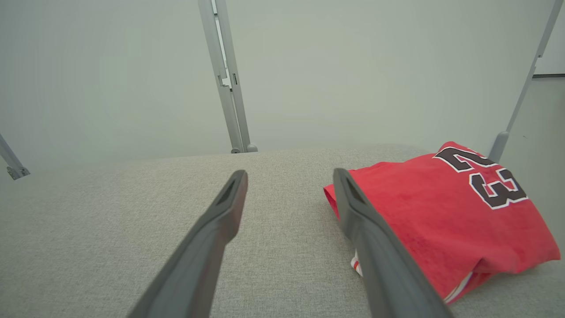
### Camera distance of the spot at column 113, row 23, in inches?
The estimated depth of the spot at column 113, row 23 from the camera is 25.6 in.

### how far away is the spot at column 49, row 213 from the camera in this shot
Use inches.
The distance between the lens and the spot at column 49, row 213 is 14.4 in.

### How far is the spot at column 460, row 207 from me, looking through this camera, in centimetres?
The estimated depth of the spot at column 460, row 207 from the camera is 21.4 cm.

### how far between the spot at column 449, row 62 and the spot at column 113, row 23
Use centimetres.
The distance from the spot at column 449, row 62 to the spot at column 113, row 23 is 105.7 cm.

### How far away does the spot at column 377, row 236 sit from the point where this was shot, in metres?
The range from the camera to the spot at column 377, row 236 is 0.072 m.

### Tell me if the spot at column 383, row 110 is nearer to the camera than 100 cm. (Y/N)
Y

